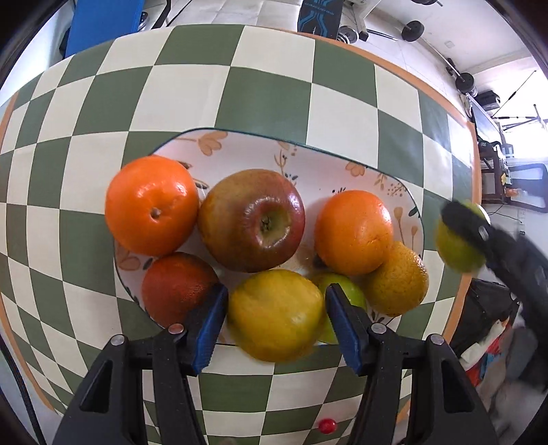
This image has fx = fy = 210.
The estimated depth of point (416, 139) from the camera is 0.20 m.
The direct distance between point (395, 223) and point (416, 139) works out to 0.12 m.
Comparing point (309, 291) and point (322, 166), the smaller distance from the camera belongs to point (309, 291).
